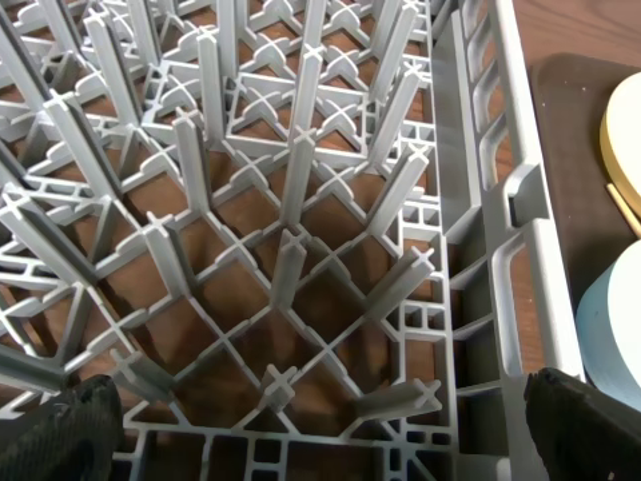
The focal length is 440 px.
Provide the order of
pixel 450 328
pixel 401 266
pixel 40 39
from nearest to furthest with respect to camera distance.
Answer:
pixel 401 266
pixel 450 328
pixel 40 39

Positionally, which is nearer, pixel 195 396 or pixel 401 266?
pixel 401 266

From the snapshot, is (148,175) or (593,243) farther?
(593,243)

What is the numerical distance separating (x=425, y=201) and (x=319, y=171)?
0.073 m

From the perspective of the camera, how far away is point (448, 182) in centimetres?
28.2

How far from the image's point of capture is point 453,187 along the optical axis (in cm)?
27.2

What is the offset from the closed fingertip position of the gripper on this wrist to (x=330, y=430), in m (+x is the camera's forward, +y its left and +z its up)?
(0.136, -0.006, -0.068)

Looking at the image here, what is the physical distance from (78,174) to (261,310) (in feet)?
0.473

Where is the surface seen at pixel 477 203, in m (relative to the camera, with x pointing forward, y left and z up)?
(0.245, -0.089, 0.021)

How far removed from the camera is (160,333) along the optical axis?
0.239 metres

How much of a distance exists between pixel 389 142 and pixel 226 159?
4.28 inches

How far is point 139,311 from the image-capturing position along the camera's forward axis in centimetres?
23.2

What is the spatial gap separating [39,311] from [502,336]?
0.241m

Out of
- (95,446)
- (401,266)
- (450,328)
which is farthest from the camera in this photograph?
(450,328)

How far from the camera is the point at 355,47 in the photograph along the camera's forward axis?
1.165ft

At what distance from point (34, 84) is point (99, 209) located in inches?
3.20

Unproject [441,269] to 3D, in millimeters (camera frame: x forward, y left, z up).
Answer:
(269, -75, -18)

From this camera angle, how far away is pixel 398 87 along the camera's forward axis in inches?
9.30

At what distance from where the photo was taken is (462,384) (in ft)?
0.802

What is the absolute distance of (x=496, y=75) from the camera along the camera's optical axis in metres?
0.253

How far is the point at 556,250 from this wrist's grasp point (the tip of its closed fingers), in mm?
136

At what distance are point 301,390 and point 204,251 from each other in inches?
3.92

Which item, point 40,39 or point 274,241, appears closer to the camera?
point 274,241

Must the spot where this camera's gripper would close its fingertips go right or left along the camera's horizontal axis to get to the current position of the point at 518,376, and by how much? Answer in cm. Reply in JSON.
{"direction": "right", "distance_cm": 9.0}

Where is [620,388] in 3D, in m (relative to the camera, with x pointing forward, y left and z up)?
(0.240, -0.167, -0.082)

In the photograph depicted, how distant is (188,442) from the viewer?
220mm

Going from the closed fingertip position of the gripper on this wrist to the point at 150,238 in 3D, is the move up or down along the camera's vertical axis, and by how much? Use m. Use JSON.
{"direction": "up", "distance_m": 0.035}
